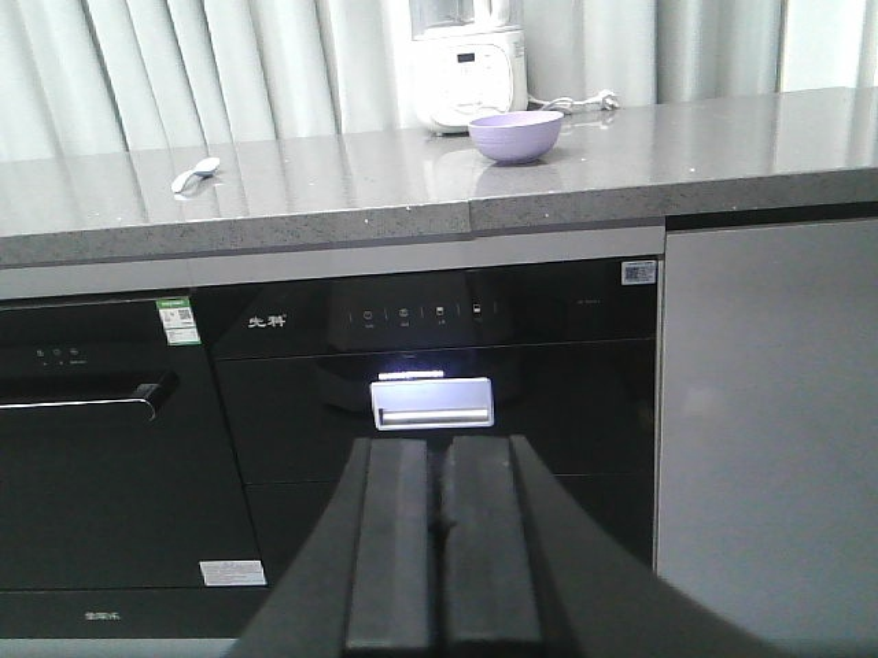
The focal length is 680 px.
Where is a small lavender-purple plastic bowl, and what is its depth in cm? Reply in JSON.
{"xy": [513, 137], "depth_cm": 91.2}
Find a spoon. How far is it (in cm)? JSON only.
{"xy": [206, 167], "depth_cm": 109.9}
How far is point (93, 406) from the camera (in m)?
0.922
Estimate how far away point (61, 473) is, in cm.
101.3
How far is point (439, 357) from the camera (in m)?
0.903
